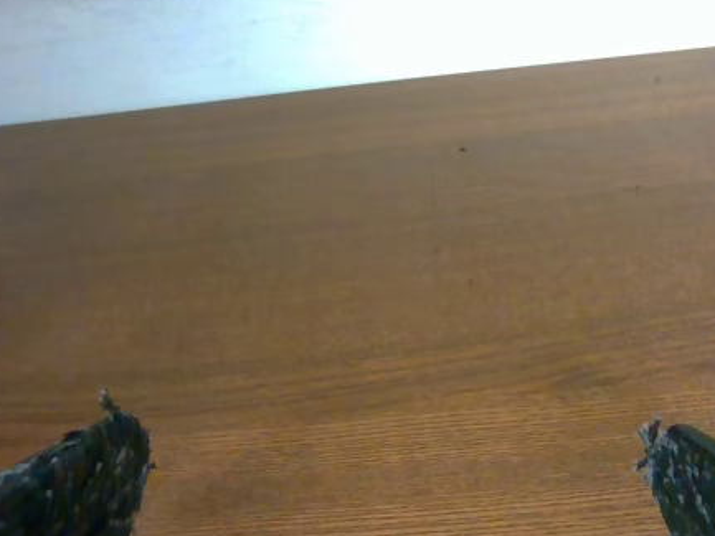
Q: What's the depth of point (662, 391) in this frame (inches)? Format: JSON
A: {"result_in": 9.9}
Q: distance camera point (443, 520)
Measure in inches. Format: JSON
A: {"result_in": 9.0}
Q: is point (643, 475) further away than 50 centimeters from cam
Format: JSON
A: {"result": false}
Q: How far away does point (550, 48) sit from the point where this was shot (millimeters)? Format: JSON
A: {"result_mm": 564}
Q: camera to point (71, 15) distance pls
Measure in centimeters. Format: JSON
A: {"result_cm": 57.4}
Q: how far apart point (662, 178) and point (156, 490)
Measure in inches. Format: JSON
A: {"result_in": 15.2}
